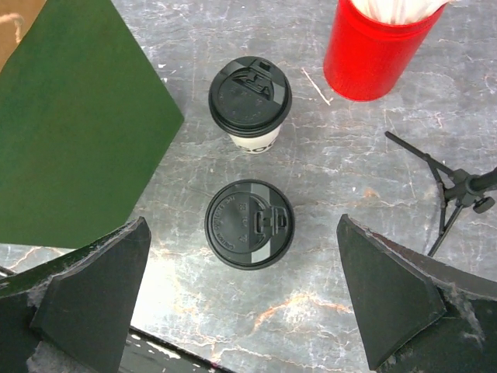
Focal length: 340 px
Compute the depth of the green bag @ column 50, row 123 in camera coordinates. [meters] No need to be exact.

0.26 m.

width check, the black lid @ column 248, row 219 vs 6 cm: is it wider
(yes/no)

Yes.

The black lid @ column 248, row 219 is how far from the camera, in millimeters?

323 mm.

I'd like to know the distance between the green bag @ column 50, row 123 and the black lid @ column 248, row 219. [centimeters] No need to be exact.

19 cm.

